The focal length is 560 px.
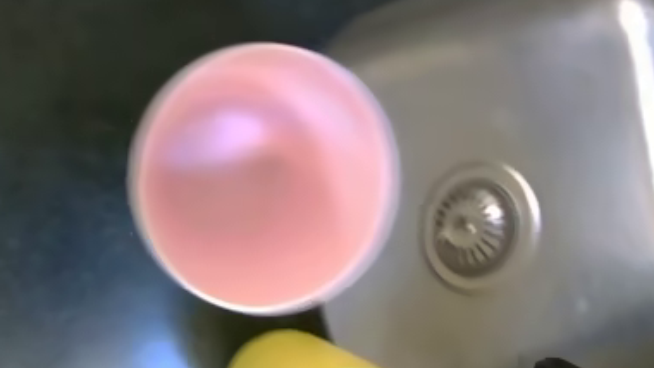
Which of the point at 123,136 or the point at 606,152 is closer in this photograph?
the point at 123,136

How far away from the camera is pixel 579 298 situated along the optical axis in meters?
0.32

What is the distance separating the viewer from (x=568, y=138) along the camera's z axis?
0.31 meters

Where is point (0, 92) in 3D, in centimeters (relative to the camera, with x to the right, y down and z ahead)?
(-12.3, -3.5, 19.5)

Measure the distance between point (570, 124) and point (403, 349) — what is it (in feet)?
0.48

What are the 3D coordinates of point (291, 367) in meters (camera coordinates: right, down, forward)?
(-0.012, 0.062, 0.187)

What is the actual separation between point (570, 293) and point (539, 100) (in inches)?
4.04

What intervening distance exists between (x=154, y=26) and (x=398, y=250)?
0.497ft

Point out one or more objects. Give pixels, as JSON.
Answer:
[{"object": "pink cup", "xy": [264, 179]}]

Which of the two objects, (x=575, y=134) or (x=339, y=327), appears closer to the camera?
(x=339, y=327)

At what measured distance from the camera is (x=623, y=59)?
1.074ft

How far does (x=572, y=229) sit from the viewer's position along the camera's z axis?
1.031 ft

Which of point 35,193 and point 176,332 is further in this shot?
point 176,332

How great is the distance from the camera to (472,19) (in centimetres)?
29.0

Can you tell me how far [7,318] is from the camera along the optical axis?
0.645ft

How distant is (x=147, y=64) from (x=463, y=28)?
157 mm

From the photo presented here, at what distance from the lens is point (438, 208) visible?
282 mm

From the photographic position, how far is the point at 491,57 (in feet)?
0.97
